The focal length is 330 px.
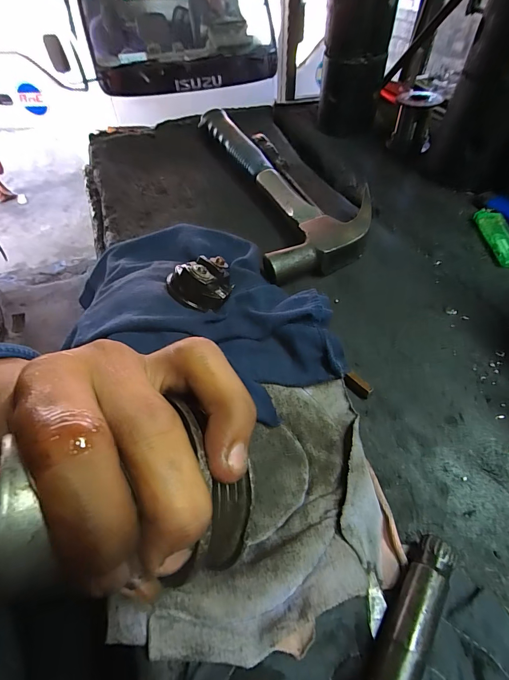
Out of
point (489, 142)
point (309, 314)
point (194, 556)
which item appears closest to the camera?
point (194, 556)

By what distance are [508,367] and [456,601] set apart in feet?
0.483

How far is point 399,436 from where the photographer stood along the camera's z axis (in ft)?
0.637

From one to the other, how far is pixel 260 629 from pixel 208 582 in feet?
0.092

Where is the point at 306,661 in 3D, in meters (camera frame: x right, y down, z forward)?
(0.021, 0.130, 0.127)

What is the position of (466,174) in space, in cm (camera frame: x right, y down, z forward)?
(22.9, -17.8, 35.9)

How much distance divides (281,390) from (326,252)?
0.133 meters

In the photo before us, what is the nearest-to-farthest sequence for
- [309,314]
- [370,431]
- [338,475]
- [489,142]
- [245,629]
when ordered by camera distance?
[245,629], [338,475], [370,431], [309,314], [489,142]

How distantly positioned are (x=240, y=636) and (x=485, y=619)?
0.105 m

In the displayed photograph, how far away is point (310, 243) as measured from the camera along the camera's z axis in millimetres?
287

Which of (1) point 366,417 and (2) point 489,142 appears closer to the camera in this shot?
(1) point 366,417

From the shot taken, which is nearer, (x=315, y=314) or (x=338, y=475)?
(x=338, y=475)

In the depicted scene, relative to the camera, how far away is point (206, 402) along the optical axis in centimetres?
12.0

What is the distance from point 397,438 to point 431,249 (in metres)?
0.195

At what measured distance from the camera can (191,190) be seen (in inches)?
16.58

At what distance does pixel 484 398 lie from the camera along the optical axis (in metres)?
0.205

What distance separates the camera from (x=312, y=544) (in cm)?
14.7

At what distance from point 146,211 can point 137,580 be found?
1.188 feet

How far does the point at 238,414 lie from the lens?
4.57 inches

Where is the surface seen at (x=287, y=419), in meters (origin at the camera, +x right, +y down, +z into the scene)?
(0.020, 0.048, 0.197)

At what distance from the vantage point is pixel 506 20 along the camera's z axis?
276 millimetres

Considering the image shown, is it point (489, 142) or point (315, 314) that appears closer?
point (315, 314)

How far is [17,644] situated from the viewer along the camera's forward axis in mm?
270
